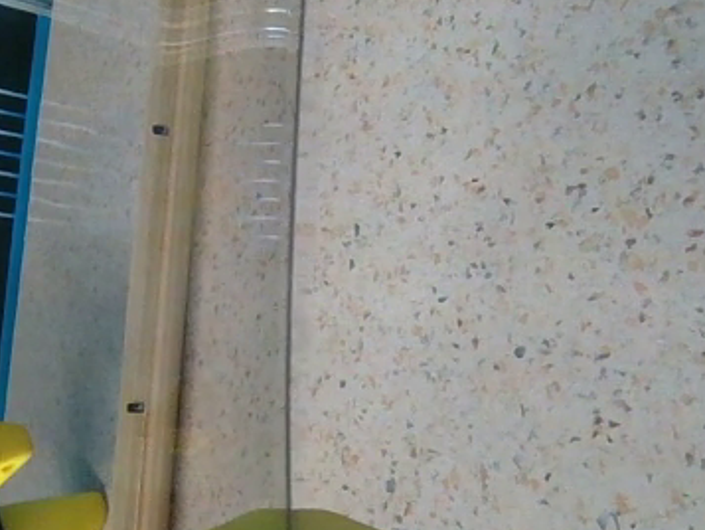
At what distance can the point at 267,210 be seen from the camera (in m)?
0.311

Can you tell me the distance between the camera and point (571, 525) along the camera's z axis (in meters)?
0.187

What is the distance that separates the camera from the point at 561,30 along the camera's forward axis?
0.206 m

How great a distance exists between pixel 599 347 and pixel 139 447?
0.720 feet

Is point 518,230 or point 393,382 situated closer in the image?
point 518,230

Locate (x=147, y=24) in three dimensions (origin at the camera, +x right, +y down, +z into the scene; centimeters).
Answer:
(-12.1, -14.1, 44.4)

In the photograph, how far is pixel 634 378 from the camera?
0.179 metres

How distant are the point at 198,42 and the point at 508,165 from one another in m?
0.209

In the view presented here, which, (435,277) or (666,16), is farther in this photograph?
(435,277)

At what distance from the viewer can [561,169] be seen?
20.1 centimetres

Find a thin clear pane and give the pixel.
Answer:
[241, 176]

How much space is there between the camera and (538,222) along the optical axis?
205mm

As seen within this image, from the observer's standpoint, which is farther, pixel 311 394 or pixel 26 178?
pixel 26 178

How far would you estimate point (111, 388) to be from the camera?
421 mm

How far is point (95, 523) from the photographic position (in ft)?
1.307

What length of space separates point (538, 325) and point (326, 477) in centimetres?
10.0

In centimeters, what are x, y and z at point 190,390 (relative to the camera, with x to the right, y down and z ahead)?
(-7.4, 5.7, 34.6)

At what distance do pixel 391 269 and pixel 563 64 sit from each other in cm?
8.0
